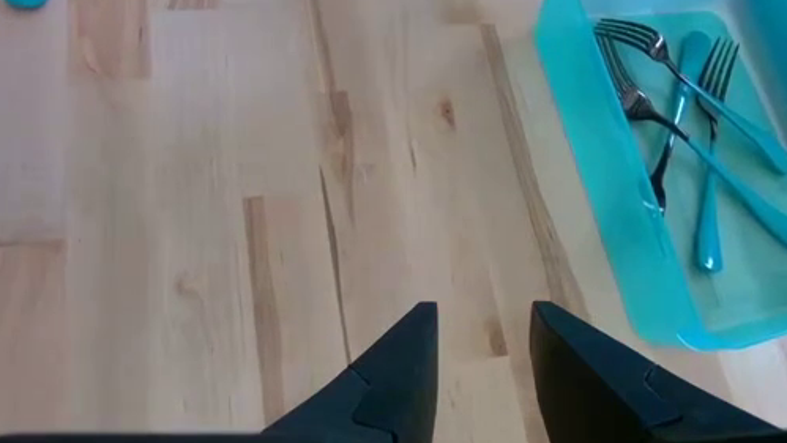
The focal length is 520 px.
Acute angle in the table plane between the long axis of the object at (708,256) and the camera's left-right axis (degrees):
81
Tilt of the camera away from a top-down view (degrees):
21
